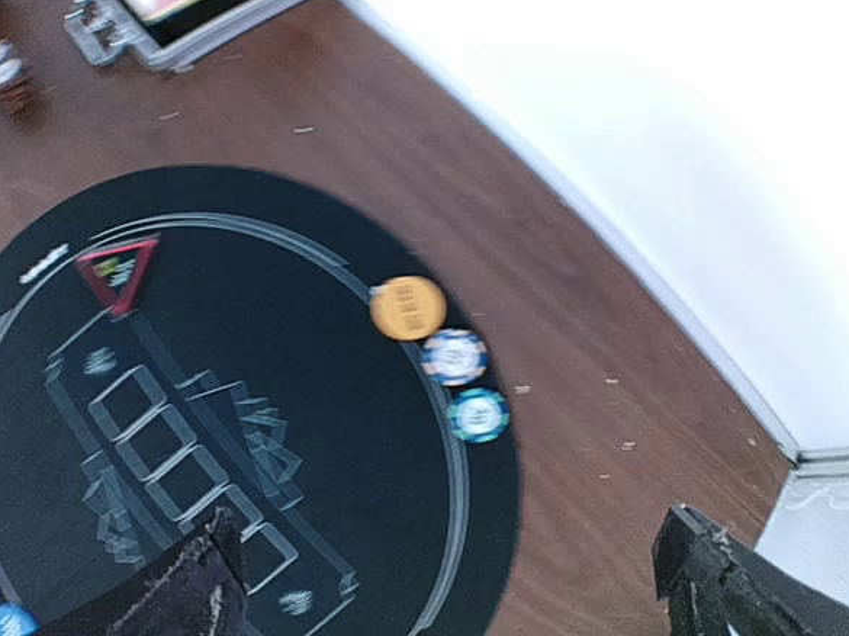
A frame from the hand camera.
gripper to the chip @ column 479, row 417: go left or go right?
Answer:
right
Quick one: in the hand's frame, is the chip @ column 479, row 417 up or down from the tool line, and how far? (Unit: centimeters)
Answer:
14.6 centimeters down
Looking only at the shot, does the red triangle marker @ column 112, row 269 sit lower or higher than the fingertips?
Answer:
higher
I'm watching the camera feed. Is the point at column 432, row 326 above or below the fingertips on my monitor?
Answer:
above
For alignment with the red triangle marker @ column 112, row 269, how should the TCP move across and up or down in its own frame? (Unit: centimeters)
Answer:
25.5 centimeters left / 2.9 centimeters down
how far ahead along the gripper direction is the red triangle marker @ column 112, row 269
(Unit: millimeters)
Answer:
approximately 229 millimeters
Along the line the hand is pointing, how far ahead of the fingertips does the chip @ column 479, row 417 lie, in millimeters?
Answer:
approximately 224 millimeters
